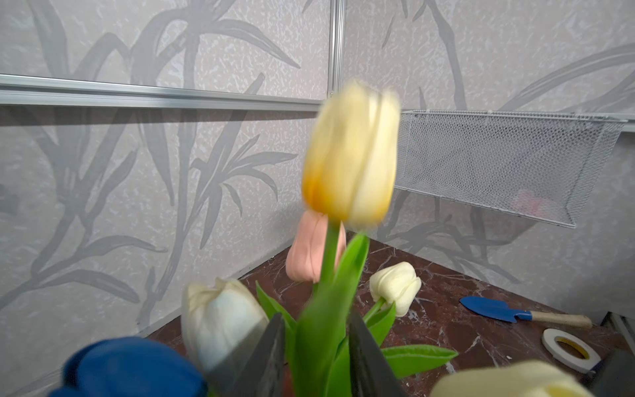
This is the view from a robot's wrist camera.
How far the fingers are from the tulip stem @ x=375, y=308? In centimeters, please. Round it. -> 9 centimeters.
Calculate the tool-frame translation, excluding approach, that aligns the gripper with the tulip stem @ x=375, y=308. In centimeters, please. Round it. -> Right: 5 centimeters and down: 6 centimeters.
